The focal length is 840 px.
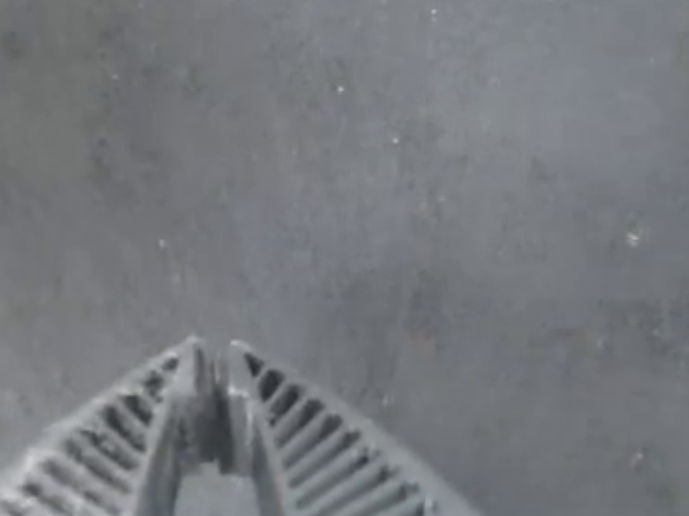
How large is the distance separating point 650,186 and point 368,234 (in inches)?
2.15

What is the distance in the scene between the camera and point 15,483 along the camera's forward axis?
0.09 metres

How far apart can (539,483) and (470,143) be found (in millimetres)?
65

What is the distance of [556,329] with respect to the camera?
0.16m

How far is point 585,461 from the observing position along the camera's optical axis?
15.6 centimetres

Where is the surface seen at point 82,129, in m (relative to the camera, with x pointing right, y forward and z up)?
(-0.054, 0.170, 0.027)

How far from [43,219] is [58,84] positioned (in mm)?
29

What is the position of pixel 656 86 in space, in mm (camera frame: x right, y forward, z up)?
(61, 171, 34)

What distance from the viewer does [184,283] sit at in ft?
0.53

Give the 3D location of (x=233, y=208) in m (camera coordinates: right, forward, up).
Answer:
(-0.022, 0.166, 0.010)

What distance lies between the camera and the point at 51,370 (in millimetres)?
159

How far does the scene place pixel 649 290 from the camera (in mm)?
163

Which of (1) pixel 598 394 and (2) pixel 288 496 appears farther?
(1) pixel 598 394

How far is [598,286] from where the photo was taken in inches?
6.41

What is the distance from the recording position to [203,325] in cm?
16.1

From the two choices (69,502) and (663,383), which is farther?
(663,383)

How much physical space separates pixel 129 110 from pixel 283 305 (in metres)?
0.05

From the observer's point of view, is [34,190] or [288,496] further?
[34,190]

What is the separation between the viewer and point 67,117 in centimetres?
17.0

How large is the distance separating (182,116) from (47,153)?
0.095 ft

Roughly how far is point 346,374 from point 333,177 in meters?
0.04
